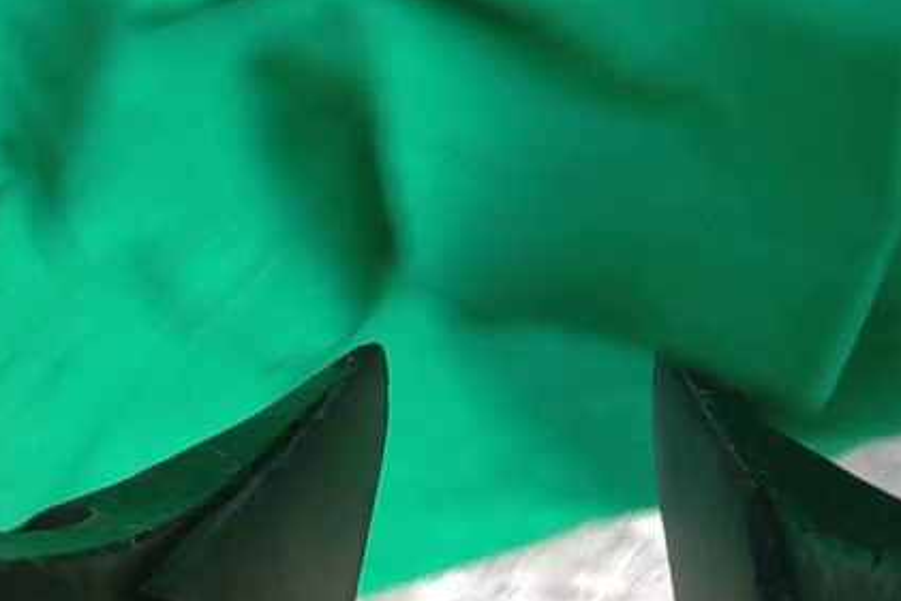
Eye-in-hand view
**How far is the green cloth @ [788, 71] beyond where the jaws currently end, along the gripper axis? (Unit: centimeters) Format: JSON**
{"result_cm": 1.5}

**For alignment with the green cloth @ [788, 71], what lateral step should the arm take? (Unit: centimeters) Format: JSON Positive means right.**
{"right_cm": 3.9}

